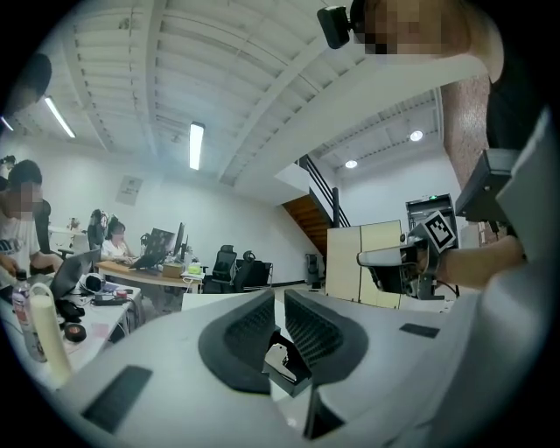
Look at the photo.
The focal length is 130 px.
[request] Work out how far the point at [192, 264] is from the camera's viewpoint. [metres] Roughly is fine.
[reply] 1.5 m.
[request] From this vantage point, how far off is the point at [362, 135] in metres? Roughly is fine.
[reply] 5.4 m.
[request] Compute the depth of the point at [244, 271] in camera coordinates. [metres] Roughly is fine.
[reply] 2.2 m.
